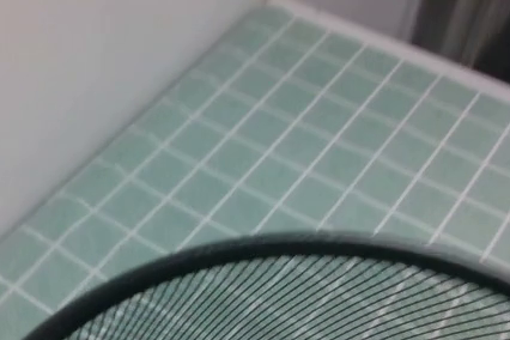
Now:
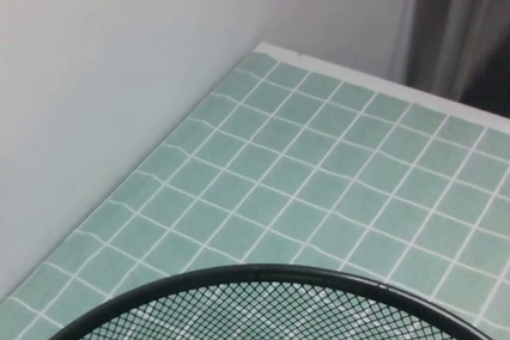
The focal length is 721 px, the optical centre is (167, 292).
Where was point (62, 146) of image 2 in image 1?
[51, 92]
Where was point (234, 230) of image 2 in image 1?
[239, 204]
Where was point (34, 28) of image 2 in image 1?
out of view
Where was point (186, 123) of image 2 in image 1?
[188, 79]
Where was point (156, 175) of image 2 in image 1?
[153, 135]
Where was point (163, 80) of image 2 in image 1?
[169, 26]
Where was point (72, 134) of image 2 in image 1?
[63, 79]
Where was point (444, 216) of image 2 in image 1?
[475, 203]
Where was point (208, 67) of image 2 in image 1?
[218, 16]
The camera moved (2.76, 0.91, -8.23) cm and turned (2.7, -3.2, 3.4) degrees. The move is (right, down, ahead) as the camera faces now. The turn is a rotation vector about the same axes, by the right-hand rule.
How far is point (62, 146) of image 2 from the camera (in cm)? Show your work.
Same point in image 1: (51, 92)
Lens distortion: small
Corrected for the turn = (51, 92) rotated by (-2.7, 3.2, -3.4) degrees = (83, 135)
Disparity in x = 83 - 62 = 21 px
Pixels from centre = 83 - 167 = -84 px
Depth = (focal length × move right - pixels from centre × move ahead) / disparity = (721 × 2.76 - (-84) × (-8.23)) / 21 = (1989.96 - 691.32) / 21 = 1298.64 / 21 = 61.8 cm
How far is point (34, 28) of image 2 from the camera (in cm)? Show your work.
Same point in image 1: out of view, so can't triangulate
Depth by eye ≈ 52.2 cm
